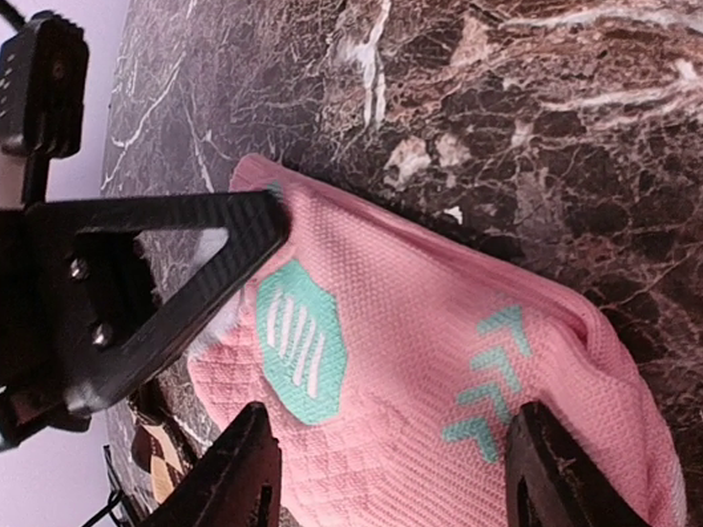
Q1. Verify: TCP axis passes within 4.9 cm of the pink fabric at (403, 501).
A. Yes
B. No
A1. A. Yes

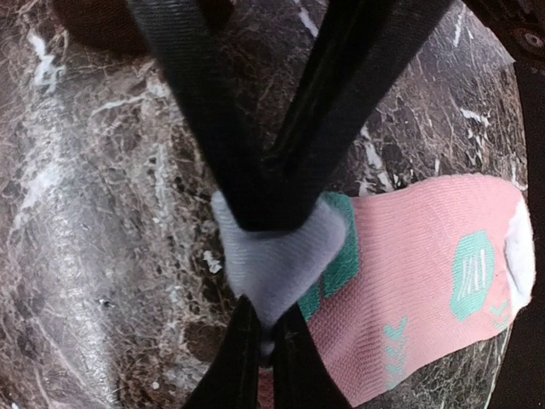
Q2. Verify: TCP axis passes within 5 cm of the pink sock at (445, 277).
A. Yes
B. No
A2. B. No

